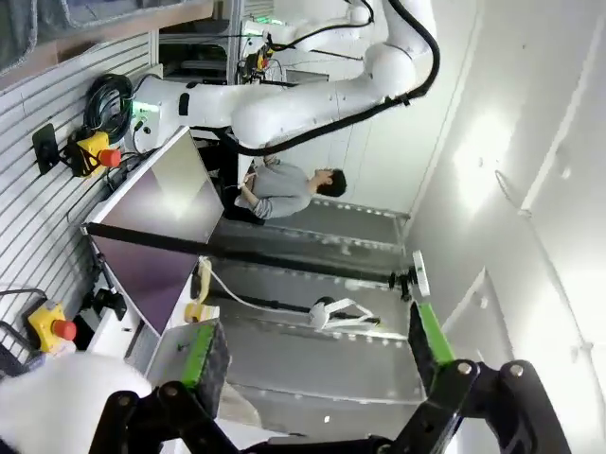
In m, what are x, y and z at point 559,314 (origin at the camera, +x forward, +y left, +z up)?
(1.496, -1.413, -0.456)

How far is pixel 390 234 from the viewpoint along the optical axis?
4126 mm

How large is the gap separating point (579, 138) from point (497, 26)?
5.488 feet

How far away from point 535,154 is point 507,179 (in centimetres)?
37.7

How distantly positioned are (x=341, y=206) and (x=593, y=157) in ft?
10.480

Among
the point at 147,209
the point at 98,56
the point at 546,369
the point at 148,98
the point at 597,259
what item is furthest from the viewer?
the point at 546,369

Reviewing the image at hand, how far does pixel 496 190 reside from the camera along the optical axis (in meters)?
2.399

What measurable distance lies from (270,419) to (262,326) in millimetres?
856

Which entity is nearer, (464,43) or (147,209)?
(147,209)

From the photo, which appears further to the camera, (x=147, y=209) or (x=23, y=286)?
(x=147, y=209)

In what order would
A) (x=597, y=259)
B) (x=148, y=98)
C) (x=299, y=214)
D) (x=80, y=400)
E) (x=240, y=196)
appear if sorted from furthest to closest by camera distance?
(x=299, y=214)
(x=240, y=196)
(x=597, y=259)
(x=148, y=98)
(x=80, y=400)

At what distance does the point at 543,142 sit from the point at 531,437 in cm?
240.7

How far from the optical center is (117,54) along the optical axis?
651 mm

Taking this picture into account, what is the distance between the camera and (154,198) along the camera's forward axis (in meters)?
0.890

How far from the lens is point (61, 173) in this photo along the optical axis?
56.2cm

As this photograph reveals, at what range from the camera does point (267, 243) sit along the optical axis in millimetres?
3801

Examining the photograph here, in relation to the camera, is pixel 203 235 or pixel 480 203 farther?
pixel 480 203

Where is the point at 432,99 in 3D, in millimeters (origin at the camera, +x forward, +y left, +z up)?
(3366, -1388, 1444)

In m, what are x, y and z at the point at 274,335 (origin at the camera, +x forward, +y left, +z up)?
(2.971, 0.272, -0.920)

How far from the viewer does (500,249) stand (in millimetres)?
2259

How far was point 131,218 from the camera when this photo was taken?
2.549 feet

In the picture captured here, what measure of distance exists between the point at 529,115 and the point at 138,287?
100.46 inches

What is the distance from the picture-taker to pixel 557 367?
4.588 ft
